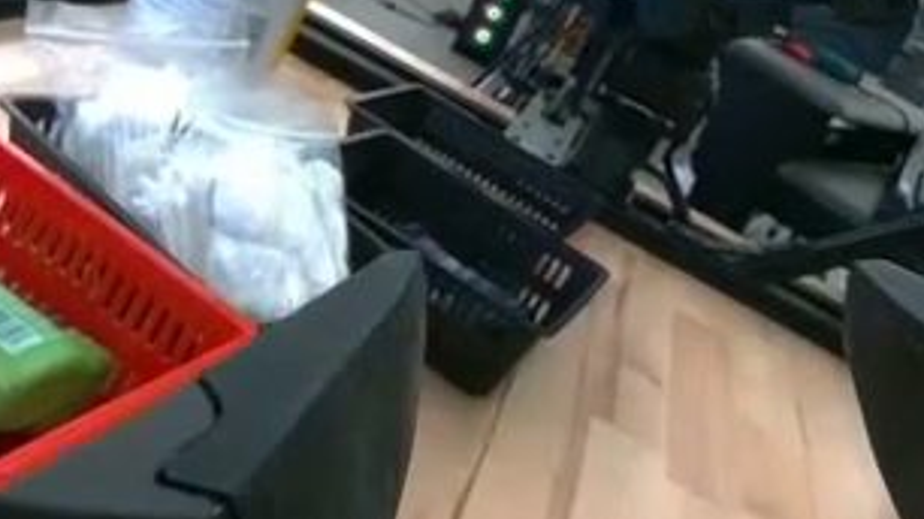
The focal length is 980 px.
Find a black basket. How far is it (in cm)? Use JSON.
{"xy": [523, 173], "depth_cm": 54.4}
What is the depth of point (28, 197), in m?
0.305
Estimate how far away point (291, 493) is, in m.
0.067
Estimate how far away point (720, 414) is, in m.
0.450
